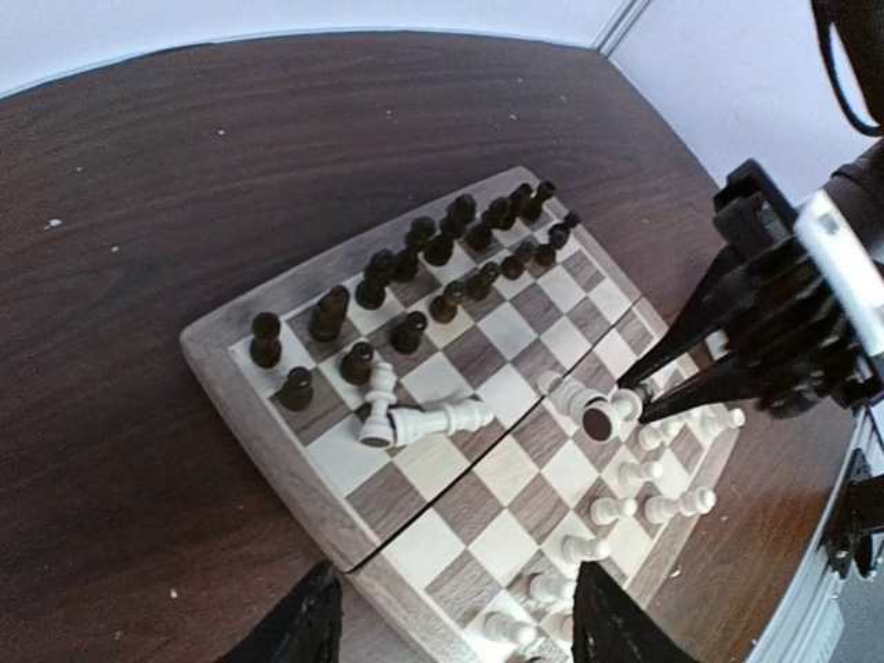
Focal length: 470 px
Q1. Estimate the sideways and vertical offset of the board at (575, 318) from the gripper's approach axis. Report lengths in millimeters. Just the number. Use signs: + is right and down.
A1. +78, +23

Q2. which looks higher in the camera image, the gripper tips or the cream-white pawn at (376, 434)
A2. the cream-white pawn at (376, 434)

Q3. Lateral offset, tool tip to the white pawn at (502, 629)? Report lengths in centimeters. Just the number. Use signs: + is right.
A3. +2

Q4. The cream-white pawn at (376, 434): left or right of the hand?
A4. left

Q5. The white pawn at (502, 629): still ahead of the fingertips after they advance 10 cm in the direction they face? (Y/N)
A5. N

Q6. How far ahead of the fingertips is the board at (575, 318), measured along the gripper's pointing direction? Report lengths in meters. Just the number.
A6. 0.22

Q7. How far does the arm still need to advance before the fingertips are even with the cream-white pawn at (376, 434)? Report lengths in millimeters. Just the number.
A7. 109

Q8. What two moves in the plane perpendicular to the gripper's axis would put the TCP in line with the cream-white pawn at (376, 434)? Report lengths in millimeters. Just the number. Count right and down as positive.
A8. -38, +36

